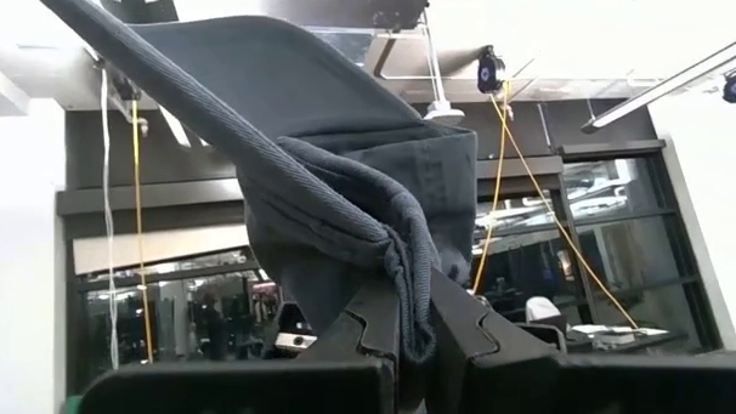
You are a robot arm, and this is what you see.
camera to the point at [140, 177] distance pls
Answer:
about 11.8 feet
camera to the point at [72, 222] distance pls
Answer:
about 11.3 feet
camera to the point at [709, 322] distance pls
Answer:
about 14.6 feet
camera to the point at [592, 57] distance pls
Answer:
about 12.7 feet
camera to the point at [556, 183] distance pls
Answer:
about 15.1 feet
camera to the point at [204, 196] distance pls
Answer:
about 12.0 feet
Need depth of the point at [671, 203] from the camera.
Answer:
about 15.9 feet
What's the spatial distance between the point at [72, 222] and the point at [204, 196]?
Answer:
about 3.7 feet
